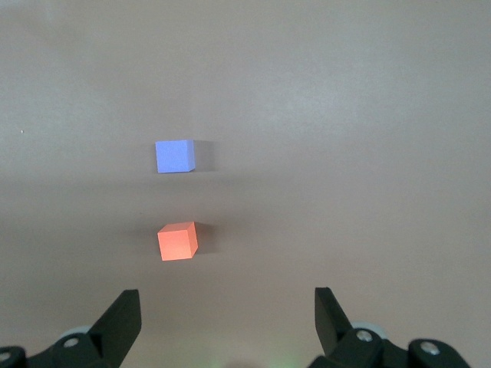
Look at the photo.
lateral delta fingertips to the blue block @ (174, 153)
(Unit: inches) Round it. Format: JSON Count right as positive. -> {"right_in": -5}
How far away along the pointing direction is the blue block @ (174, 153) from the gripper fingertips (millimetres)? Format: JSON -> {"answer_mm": 409}
